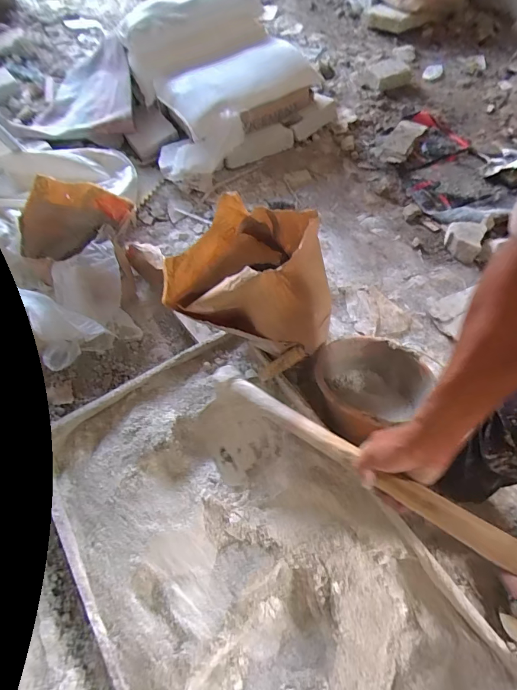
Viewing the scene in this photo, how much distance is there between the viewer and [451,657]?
733 millimetres

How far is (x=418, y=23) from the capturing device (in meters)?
2.124

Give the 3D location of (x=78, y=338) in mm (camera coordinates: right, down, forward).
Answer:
(-512, -18, 1115)

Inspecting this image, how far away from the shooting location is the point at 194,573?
819 millimetres

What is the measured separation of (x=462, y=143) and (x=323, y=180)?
65.9 centimetres

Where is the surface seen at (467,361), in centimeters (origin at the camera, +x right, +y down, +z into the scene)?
(21.2, 1.7, 39.7)

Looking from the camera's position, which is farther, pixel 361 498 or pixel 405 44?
pixel 405 44

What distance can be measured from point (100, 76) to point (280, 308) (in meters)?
1.501

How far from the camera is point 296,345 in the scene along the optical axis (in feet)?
3.081

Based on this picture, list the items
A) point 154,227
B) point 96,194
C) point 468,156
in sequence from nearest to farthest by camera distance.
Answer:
point 96,194
point 154,227
point 468,156

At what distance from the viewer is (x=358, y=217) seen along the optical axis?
152.0 centimetres

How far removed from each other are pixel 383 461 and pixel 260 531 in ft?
1.509

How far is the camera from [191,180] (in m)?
1.534

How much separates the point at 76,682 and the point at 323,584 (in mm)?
503

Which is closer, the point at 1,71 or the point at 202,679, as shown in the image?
the point at 202,679

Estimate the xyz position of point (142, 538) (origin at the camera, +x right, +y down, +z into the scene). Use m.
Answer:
(-0.237, 0.396, 0.801)

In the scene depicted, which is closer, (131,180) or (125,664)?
(125,664)

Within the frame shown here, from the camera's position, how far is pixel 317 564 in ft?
2.625

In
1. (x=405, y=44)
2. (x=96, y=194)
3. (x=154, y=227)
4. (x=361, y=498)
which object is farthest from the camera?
(x=405, y=44)

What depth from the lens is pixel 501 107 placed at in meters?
1.844

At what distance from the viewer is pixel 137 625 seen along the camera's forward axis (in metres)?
0.721

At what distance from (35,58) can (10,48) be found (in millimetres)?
116

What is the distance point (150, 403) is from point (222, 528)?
0.347 meters
